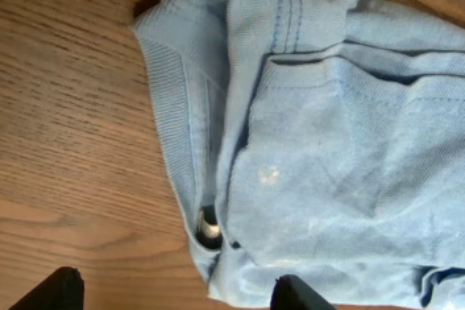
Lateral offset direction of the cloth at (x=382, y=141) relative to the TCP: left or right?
right
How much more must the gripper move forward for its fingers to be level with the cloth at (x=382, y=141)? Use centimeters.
8.8
